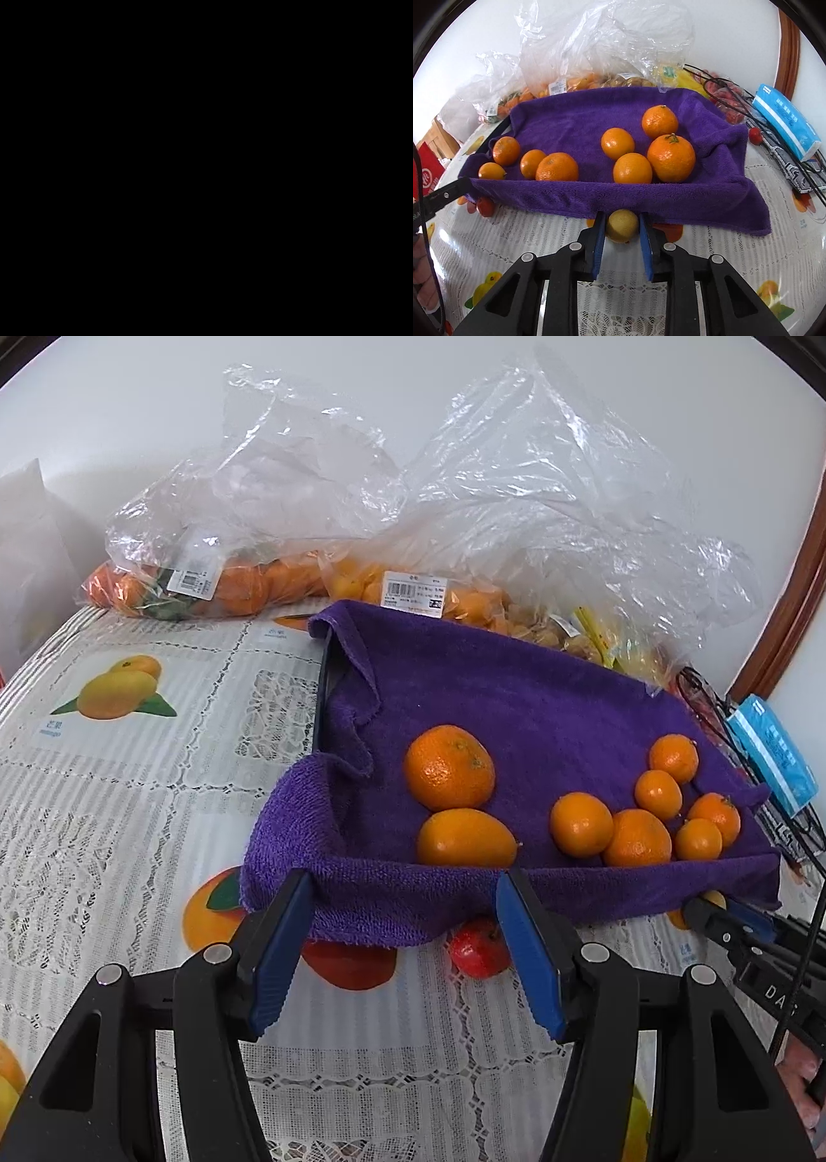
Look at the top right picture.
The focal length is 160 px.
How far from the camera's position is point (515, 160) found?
0.181 m

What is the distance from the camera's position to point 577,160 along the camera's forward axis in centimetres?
17.4

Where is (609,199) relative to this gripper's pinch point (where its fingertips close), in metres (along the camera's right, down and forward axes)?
(-0.010, -0.020, -0.020)

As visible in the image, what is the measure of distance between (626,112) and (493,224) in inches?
9.64

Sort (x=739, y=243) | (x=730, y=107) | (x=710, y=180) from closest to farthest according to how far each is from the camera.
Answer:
(x=739, y=243) < (x=710, y=180) < (x=730, y=107)

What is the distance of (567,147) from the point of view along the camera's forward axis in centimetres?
19.1

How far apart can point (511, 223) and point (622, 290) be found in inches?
4.98

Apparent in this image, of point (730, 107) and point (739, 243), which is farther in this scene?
point (730, 107)

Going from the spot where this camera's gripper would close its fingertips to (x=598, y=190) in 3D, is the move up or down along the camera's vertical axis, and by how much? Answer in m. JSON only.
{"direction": "up", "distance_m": 0.027}

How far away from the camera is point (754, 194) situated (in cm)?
9.5

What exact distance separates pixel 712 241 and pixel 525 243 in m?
0.164

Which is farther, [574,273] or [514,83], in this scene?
[514,83]

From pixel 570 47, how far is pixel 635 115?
7.46 inches

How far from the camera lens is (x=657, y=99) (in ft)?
0.771

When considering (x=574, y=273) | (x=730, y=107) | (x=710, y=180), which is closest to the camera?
(x=574, y=273)

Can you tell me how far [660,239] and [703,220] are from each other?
0.170 feet

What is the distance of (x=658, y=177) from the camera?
13.9 cm

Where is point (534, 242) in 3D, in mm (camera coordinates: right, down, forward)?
(-78, 59, 119)

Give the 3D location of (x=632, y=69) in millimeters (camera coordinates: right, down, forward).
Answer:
(22, -223, 279)

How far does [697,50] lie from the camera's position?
28.6cm

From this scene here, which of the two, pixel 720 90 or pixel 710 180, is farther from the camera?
pixel 720 90

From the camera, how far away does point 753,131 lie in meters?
0.178

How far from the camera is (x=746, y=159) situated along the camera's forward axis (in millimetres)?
161

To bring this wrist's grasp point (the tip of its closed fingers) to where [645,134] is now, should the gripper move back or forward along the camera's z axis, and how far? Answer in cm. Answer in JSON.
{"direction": "forward", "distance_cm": 5.5}

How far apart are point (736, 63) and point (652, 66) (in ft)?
1.121

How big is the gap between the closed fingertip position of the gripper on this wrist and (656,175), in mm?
48

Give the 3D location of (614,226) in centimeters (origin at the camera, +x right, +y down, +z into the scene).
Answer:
(-0.5, 3.4, 10.5)
